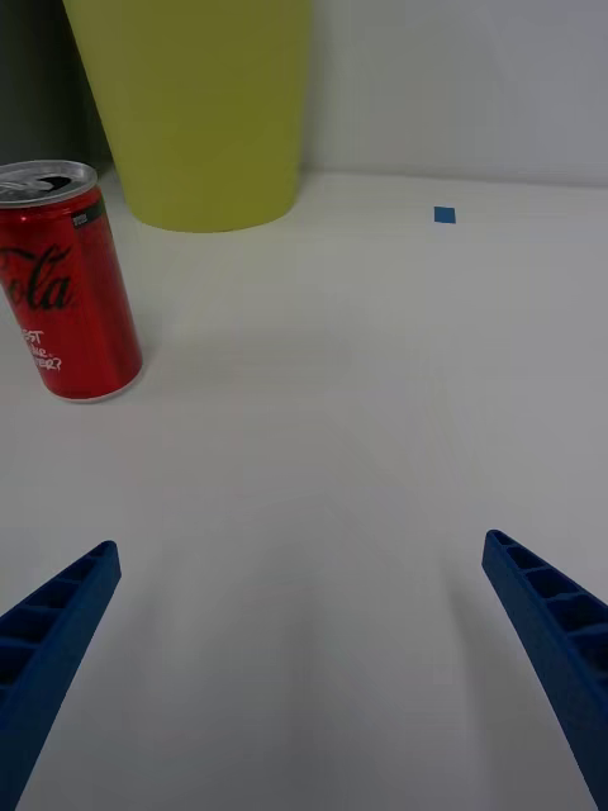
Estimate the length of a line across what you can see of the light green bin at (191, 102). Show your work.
Physical size ≈ 16.0 cm
Edges: (100, 116), (303, 116)
Apparent size = 303 − 100 = 203 px
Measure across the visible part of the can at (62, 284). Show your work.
Physical size ≈ 11.1 cm
Edges: (32, 161), (91, 400)
Apparent size = √((91 − 32)² + (400 − 161)²) = 246 px
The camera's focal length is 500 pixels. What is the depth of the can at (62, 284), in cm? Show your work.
Distance = focal length × physical size ÷ apparent size = 500 × 11.1 ÷ 246 = 22.6 cm
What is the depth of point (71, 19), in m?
0.344
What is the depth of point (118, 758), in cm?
14.2
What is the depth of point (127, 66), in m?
0.334
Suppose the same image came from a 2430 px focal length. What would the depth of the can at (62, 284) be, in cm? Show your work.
Distance = focal length × physical size ÷ apparent size = 2430 × 11.1 ÷ 246 = 109.6 cm
